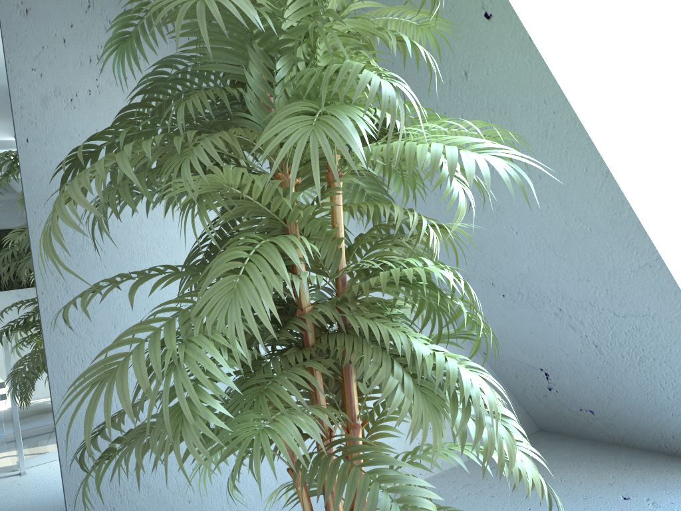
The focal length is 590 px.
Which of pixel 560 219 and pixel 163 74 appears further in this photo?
pixel 560 219

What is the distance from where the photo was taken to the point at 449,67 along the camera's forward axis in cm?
177

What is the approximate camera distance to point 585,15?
1689 mm

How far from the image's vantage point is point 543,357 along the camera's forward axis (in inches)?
102

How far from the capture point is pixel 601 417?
2640 millimetres

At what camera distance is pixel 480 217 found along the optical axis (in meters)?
2.17

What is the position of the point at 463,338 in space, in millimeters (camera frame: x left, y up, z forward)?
(-266, -179, 1272)

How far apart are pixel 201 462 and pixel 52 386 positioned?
1.30m

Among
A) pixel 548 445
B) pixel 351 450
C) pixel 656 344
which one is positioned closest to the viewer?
pixel 351 450

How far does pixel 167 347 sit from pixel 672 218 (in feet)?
5.43

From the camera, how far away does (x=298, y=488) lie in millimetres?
1172

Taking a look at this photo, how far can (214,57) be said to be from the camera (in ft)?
3.83

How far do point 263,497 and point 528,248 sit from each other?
1347 mm

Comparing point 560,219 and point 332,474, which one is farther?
point 560,219

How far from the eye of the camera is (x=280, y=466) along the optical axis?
89.1 inches

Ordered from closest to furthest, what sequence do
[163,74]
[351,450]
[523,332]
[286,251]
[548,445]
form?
[286,251], [351,450], [163,74], [523,332], [548,445]

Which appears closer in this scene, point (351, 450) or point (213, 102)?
point (351, 450)

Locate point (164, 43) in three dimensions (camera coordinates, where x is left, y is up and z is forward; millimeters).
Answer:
(645, 776, 2161)

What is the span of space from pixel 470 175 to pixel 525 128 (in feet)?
3.54

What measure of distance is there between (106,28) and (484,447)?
186 centimetres

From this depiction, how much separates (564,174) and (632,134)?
0.23 m

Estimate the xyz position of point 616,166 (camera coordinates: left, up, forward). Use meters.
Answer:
(-0.80, 0.26, 1.71)

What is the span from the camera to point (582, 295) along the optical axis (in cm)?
214
